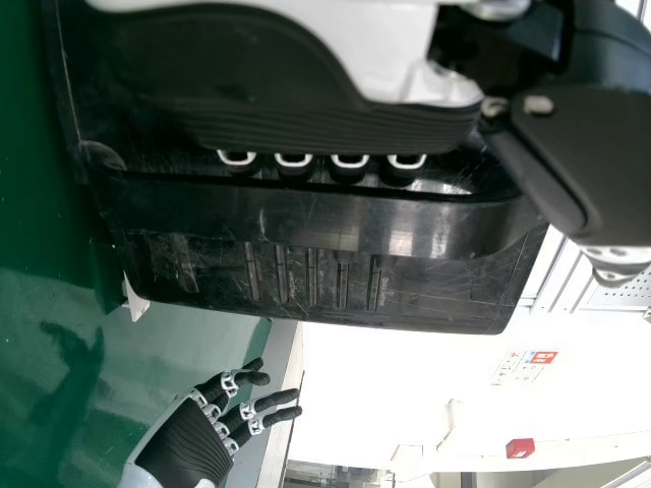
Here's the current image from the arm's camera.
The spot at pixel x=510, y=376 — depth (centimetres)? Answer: 77.3 centimetres
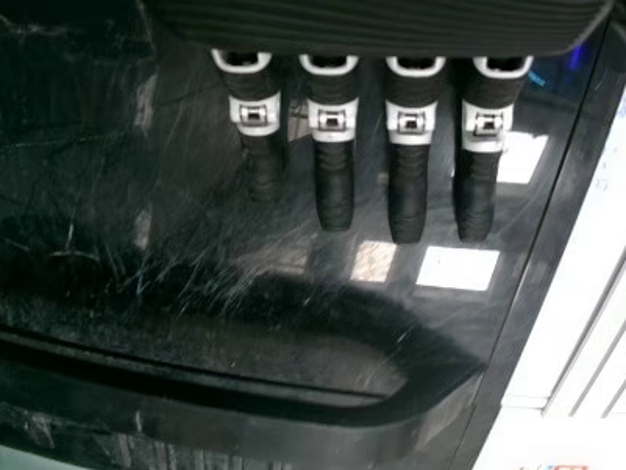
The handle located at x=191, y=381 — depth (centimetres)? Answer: 19.8 centimetres
